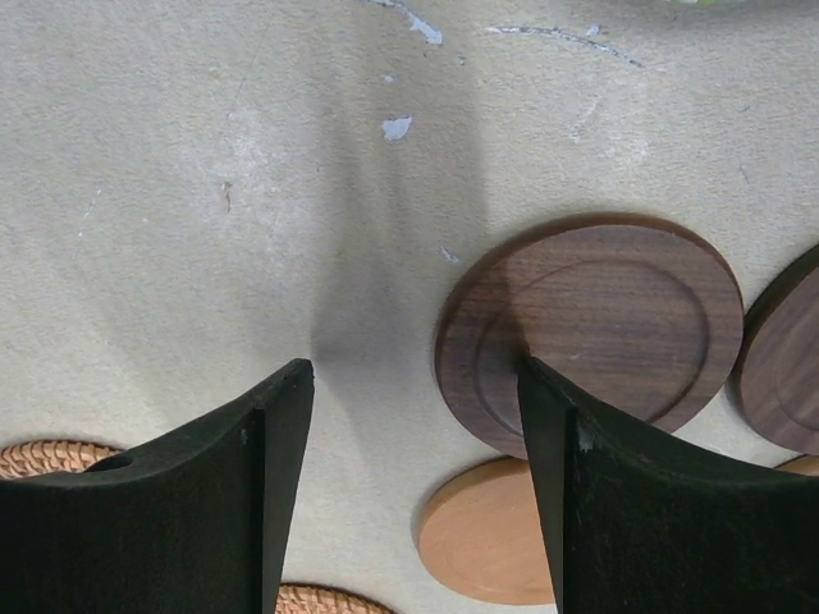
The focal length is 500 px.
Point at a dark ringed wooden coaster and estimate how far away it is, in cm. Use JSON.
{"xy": [602, 326], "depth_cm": 14.4}
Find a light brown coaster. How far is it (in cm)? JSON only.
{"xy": [486, 539], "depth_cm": 19.6}
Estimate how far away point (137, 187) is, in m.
0.129
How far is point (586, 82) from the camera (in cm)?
11.5
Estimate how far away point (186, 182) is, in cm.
12.8
